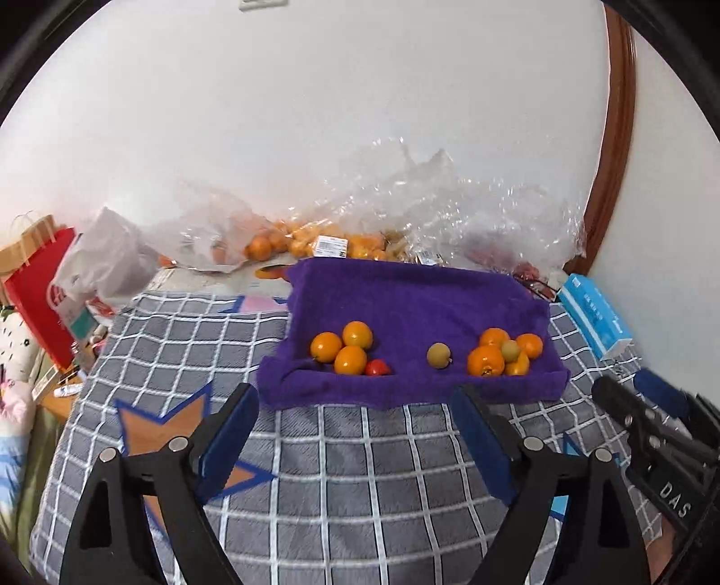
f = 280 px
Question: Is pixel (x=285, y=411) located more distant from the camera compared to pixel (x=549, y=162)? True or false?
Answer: false

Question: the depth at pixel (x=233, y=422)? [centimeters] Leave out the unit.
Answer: 8

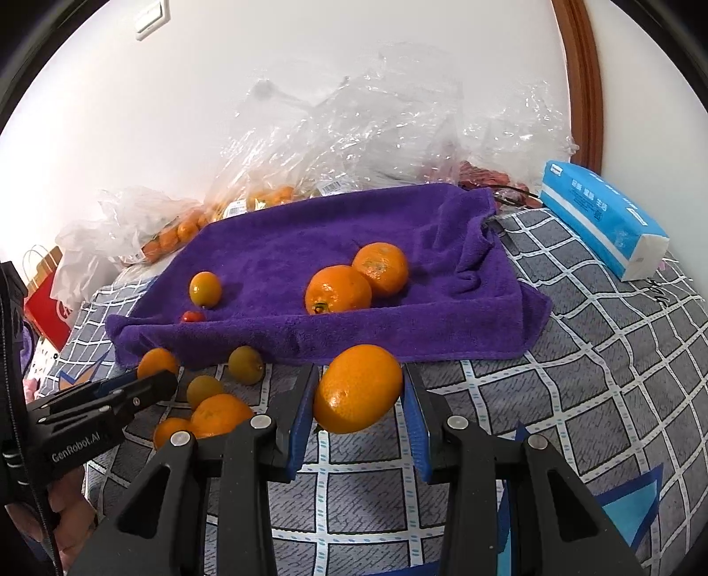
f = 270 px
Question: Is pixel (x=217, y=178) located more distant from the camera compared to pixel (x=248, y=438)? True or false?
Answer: true

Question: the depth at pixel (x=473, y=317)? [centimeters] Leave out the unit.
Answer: 14

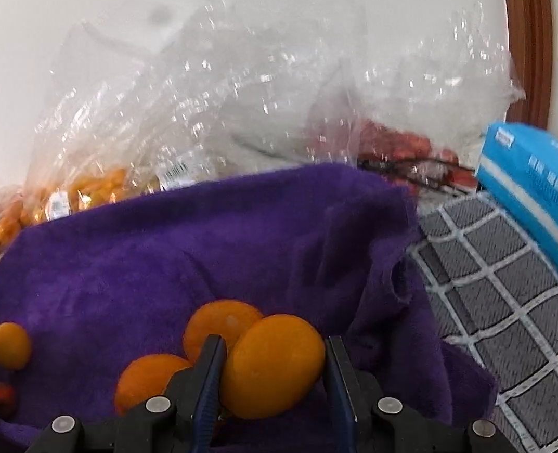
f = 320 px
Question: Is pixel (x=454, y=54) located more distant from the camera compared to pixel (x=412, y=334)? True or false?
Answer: true

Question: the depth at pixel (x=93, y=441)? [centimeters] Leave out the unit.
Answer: 6

